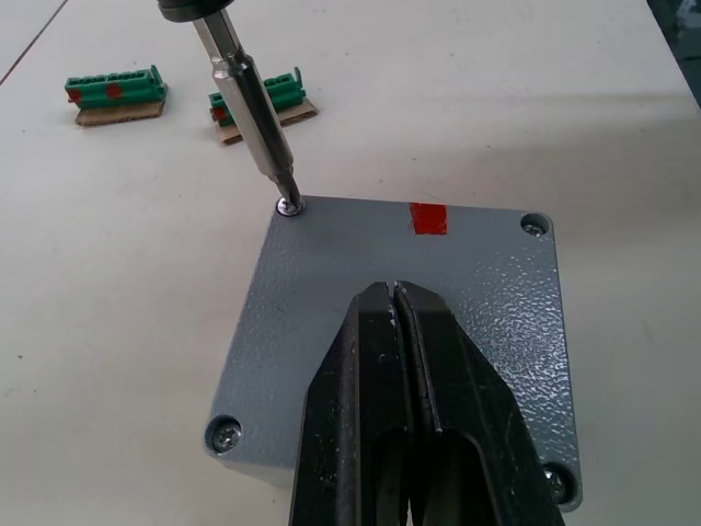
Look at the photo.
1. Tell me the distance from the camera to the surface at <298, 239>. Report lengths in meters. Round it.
0.11 m
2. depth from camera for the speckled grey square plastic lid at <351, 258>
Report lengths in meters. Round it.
0.11 m
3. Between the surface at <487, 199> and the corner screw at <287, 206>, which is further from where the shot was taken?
The surface at <487, 199>
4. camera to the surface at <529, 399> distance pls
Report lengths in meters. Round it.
0.09 m
